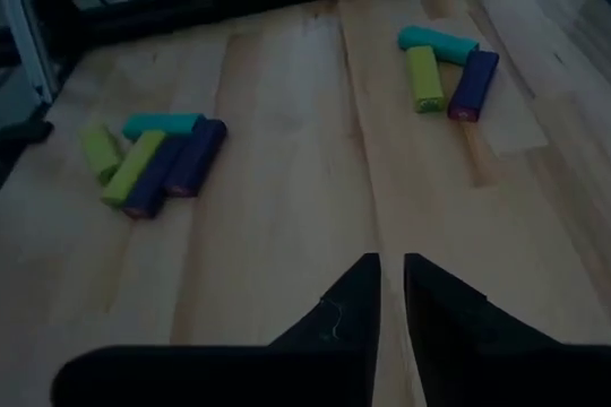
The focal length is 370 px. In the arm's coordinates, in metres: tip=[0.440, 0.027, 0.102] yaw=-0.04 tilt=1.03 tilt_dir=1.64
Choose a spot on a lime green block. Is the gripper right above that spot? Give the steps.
Lime green block: at (428, 94)
Going straight down, the gripper lands at: (415, 362)
Gap right in the picture ≈ 0.030 m
Gap up in the picture ≈ 0.200 m
Picture right, in the arm's axes = (cos(yaw), sin(yaw)) = (cos(-0.04), sin(-0.04)) = (0.999, -0.040)
Picture up, in the arm's axes = (-sin(yaw), cos(yaw)) = (0.040, 0.999)
Move = gap right · picture right + gap up · picture up = 0.030 · (0.999, -0.040) + 0.200 · (0.040, 0.999) = (0.038, 0.199) m
Goal = tip + move = (0.440, 0.027) + (0.038, 0.199) = (0.478, 0.226) m
Distance to move = √(0.038² + 0.199²) = 0.203 m
Lined up (within 0.02 m)? 0.203 ≥ 0.02, so no
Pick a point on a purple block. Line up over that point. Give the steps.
Purple block: at (479, 71)
Going straight down, the gripper lands at: (415, 362)
Gap right in the picture ≈ 0.075 m
Gap up in the picture ≈ 0.222 m
Picture right, in the arm's axes = (cos(yaw), sin(yaw)) = (cos(-0.04), sin(-0.04)) = (0.999, -0.040)
Picture up, in the arm's axes = (-sin(yaw), cos(yaw)) = (0.040, 0.999)
Move = gap right · picture right + gap up · picture up = 0.075 · (0.999, -0.040) + 0.222 · (0.040, 0.999) = (0.084, 0.219) m
Goal = tip + move = (0.440, 0.027) + (0.084, 0.219) = (0.524, 0.246) m
Distance to move = √(0.084² + 0.219²) = 0.235 m
Lined up before the move (within 0.02 m)? 0.235 ≥ 0.02, so no
